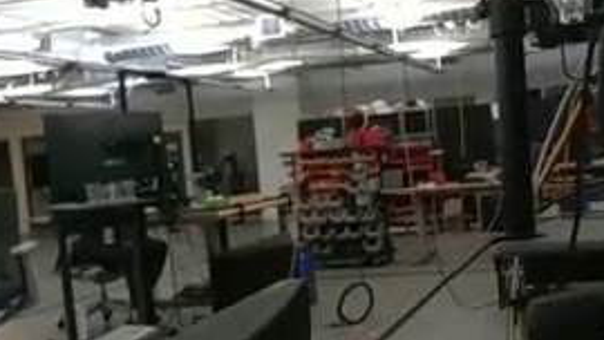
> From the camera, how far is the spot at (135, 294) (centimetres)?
462.2
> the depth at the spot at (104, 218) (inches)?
175.2
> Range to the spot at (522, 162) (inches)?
42.8
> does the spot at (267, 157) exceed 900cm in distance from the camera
No
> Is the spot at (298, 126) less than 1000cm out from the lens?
Yes
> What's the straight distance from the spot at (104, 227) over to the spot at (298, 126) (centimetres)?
168.3
